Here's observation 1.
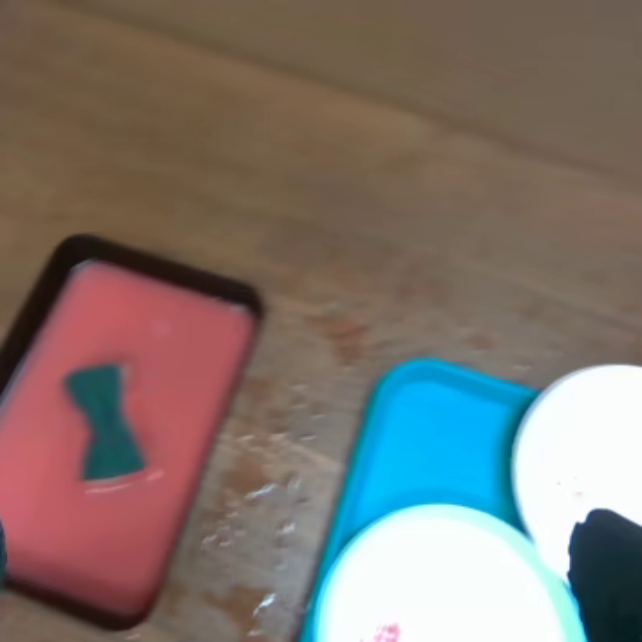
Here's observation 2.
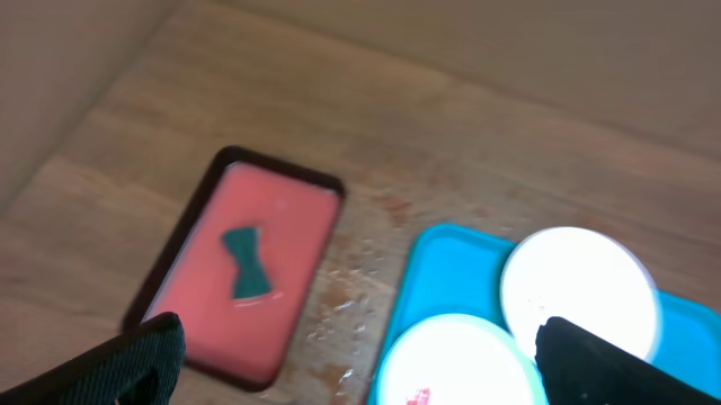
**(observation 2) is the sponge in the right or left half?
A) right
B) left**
B)

